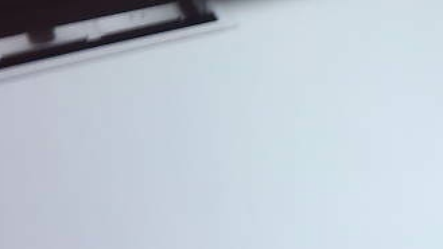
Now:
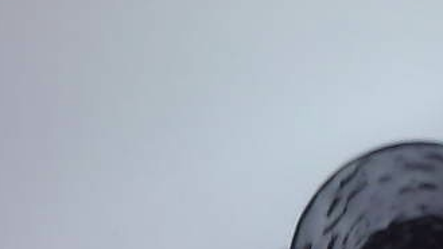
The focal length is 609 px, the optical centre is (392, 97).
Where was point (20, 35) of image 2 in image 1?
out of view
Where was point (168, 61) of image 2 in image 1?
out of view
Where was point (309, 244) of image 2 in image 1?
out of view
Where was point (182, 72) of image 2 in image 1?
out of view
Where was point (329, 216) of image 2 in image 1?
out of view
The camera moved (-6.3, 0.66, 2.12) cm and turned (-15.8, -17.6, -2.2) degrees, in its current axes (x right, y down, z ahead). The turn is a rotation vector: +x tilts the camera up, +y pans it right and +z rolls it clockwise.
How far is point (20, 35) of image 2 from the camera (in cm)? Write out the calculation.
Match in image 1: out of view, so can't triangulate
Depth ≈ 41.8 cm
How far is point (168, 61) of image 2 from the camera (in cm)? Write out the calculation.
Match in image 1: out of view, so can't triangulate
Depth ≈ 38.3 cm
